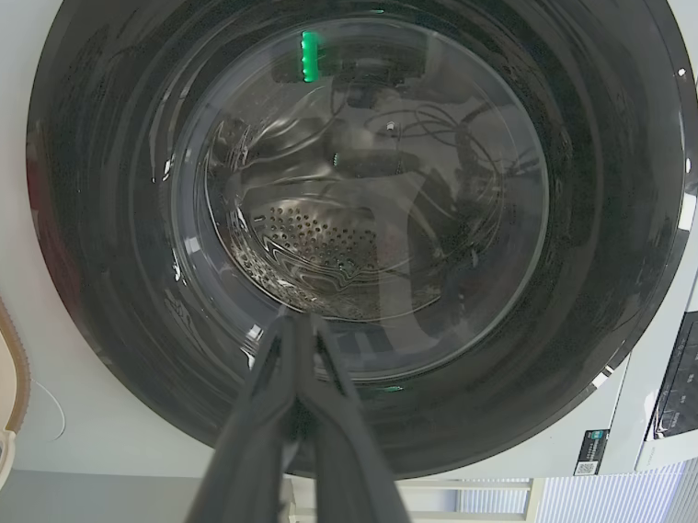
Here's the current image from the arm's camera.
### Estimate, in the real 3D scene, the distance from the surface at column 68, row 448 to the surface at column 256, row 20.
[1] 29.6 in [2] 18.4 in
2

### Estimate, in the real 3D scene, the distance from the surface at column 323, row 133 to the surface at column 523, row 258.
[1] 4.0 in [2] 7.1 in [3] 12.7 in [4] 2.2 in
2

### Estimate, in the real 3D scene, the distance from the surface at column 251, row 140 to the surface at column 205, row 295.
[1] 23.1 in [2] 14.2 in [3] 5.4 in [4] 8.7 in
3

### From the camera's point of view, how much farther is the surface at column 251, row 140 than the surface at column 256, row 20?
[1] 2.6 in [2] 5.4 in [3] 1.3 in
1

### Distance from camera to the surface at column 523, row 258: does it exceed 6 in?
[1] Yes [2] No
1

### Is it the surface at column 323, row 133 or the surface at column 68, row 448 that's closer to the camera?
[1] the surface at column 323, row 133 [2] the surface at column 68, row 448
1

